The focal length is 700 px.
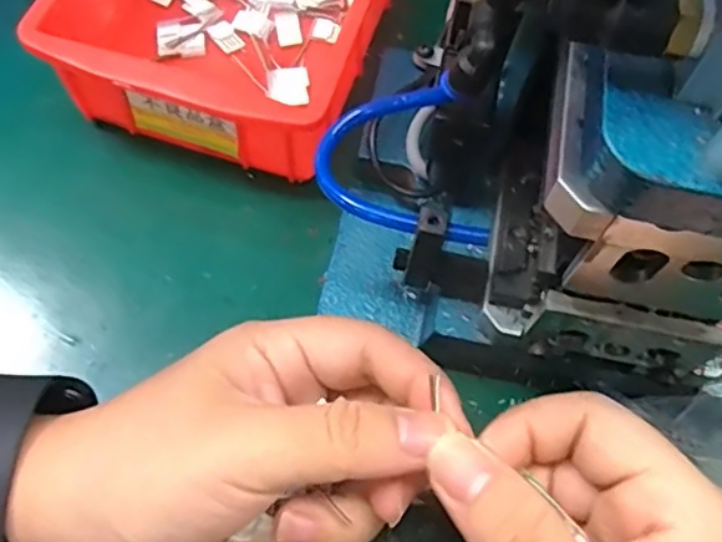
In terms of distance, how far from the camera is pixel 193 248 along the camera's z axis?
31.3cm

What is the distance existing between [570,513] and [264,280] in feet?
0.50

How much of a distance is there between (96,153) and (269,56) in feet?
0.32

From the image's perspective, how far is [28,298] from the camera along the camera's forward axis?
301 mm

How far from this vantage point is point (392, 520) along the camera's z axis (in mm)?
219

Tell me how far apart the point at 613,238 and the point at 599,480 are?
0.257 feet

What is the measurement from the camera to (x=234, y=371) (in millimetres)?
224

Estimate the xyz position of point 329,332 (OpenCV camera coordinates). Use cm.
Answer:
(-1.1, 2.0, 23.6)

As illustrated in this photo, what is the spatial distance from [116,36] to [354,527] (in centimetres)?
25.6

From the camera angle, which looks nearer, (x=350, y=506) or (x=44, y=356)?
(x=350, y=506)

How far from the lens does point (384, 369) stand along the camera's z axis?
0.752 ft

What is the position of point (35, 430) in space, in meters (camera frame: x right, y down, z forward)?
(-0.101, 0.049, 0.222)

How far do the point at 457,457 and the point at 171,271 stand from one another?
0.537 feet

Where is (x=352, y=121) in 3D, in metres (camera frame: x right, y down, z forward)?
(-0.003, -0.055, 0.252)

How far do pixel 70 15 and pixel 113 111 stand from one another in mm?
45

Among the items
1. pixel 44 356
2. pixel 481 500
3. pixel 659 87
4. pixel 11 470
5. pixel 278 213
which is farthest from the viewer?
pixel 278 213

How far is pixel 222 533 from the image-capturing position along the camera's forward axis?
212 millimetres

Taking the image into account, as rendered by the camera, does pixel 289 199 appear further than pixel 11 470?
Yes

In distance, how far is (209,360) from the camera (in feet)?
0.75

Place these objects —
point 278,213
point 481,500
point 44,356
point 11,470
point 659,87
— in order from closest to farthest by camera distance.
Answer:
point 659,87 < point 481,500 < point 11,470 < point 44,356 < point 278,213

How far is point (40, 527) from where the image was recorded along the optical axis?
210mm

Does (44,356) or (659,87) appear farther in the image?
(44,356)

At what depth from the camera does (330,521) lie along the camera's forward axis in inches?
8.91
